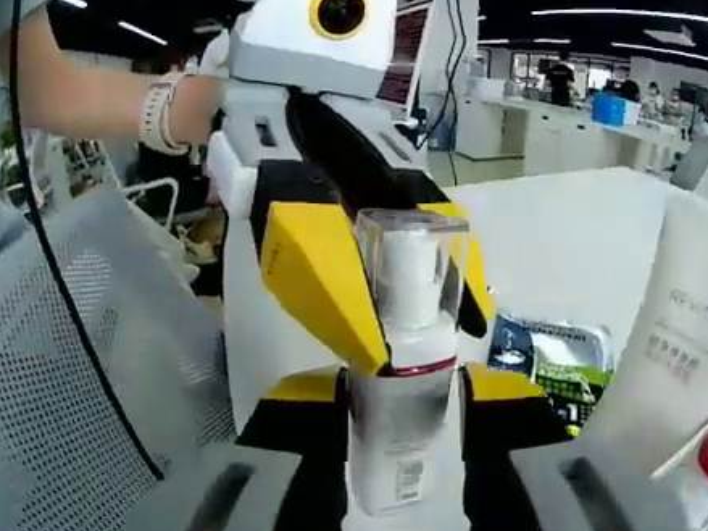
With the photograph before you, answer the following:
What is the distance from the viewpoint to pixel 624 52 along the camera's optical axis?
3419 mm

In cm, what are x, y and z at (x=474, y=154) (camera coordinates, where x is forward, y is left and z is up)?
(355.4, -137.2, 126.3)

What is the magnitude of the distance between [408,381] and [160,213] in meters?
1.628

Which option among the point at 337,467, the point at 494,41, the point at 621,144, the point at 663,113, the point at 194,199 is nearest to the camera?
the point at 337,467

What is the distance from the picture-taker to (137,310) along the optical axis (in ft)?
0.698

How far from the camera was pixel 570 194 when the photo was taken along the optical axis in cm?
60.2

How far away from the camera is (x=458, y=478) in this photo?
178 mm

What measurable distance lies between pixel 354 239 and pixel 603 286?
38.3cm

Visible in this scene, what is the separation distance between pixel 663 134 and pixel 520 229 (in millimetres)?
3089

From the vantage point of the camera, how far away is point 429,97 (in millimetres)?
3848

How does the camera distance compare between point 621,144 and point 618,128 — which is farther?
point 621,144

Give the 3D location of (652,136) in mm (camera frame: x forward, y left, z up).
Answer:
(1696, -2251, 912)

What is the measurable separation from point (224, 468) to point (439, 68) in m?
4.506

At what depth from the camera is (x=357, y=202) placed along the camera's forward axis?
14.0cm

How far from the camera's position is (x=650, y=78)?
10.748 ft

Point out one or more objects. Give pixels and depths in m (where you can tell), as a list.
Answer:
- tabletop (571, 257): 0.391 m
- bottle (400, 370): 0.085 m
- white tube (700, 354)
- sachet (552, 355): 0.255 m

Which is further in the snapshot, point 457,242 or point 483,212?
point 483,212

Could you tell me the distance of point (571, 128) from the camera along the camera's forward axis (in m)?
2.192
